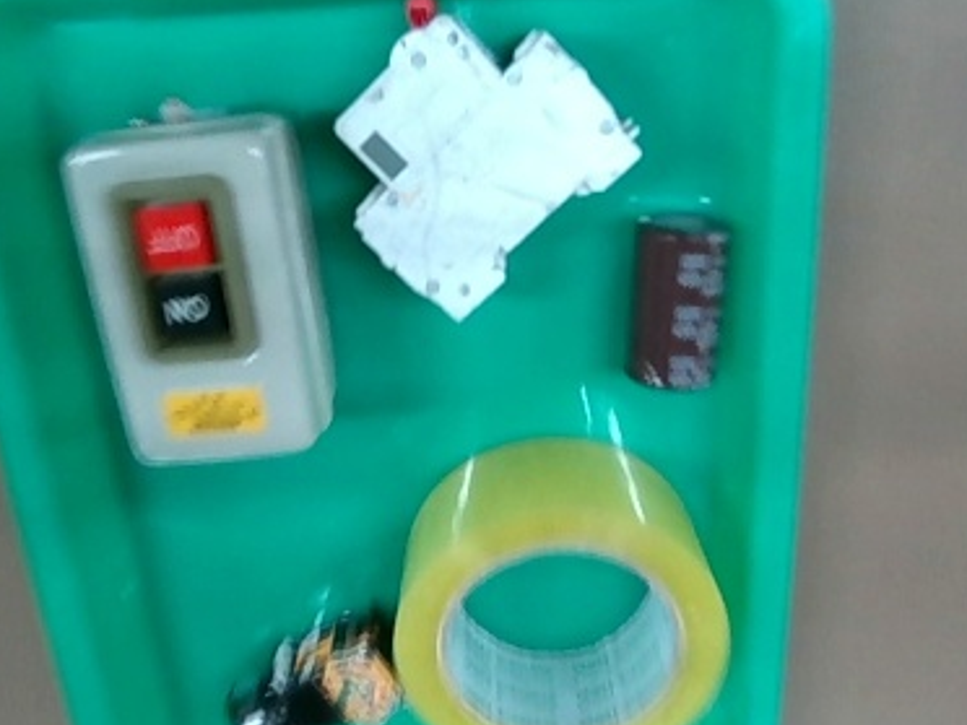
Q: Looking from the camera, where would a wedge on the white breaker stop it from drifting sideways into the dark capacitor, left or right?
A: Right.
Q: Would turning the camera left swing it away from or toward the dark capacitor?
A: Away from.
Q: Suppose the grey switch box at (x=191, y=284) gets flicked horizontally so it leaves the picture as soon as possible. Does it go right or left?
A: Left.
